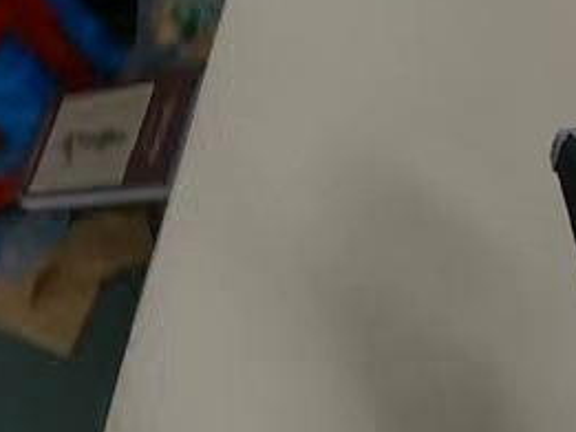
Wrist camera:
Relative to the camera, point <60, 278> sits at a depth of 0.939 m.
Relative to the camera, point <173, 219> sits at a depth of 0.187 m.
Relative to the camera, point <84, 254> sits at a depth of 0.935 m.
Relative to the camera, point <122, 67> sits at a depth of 0.931 m.
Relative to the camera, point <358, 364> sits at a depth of 0.143 m.
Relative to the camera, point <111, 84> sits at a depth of 0.941 m.
